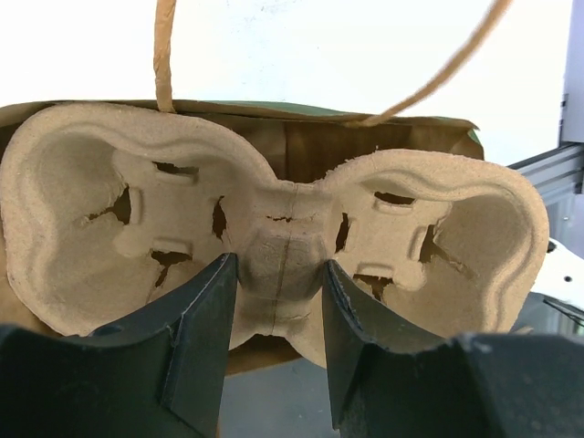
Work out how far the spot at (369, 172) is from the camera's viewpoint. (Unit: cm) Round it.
13
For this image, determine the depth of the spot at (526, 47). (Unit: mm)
502
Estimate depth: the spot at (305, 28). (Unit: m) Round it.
0.39
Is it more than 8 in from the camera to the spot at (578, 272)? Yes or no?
Yes
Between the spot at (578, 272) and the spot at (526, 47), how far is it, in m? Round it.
0.33
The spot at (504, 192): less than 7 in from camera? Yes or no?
Yes
